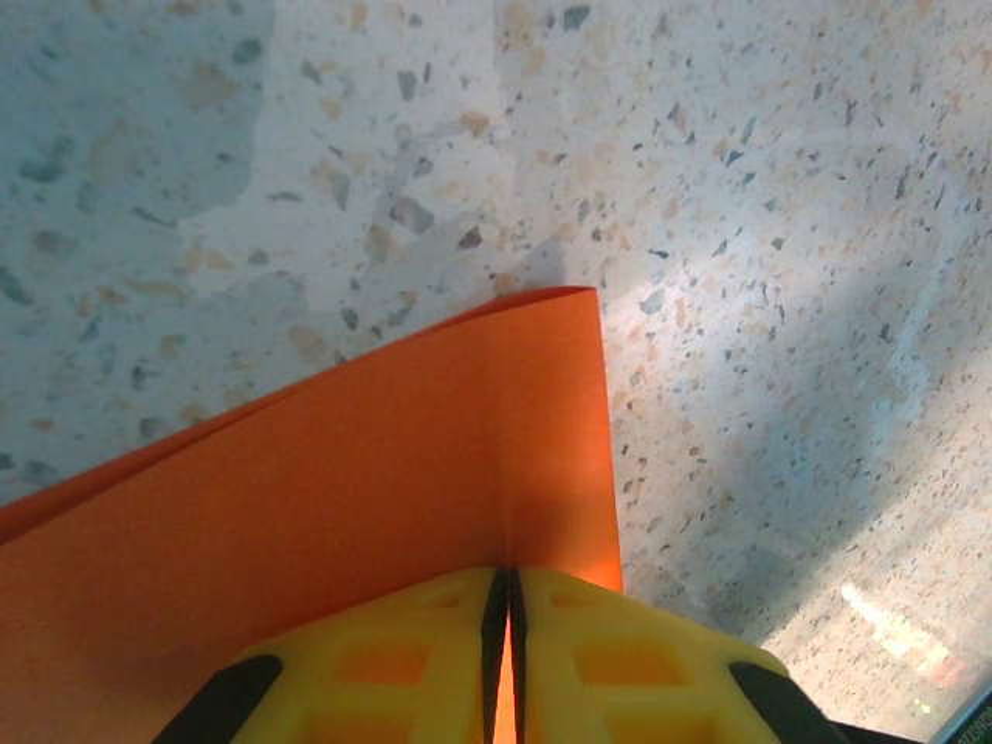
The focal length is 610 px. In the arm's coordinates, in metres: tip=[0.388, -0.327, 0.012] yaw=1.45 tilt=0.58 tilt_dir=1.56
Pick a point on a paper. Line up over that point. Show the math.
Paper: at (372, 481)
Going straight down, the gripper lands at: (501, 590)
Offset right in the image ≈ -0.019 m
Offset up in the image ≈ 0.029 m
Image right, in the arm's axes = (cos(yaw), sin(yaw)) = (cos(1.45), sin(1.45)) = (0.121, 0.993)
Image up, in the arm's axes = (-sin(yaw), cos(yaw)) = (-0.993, 0.121)
Move = offset right × image right + offset up × image up = -0.019 × (0.121, 0.993) + 0.029 × (-0.993, 0.121) = (-0.031, -0.015) m
New position = tip + move = (0.388, -0.327) + (-0.031, -0.015) = (0.357, -0.342) m
Distance to move = √((-0.031)² + (-0.015)²) = 0.034 m
Already lined up (within 0.02 m)? 0.034 ≥ 0.02, so no
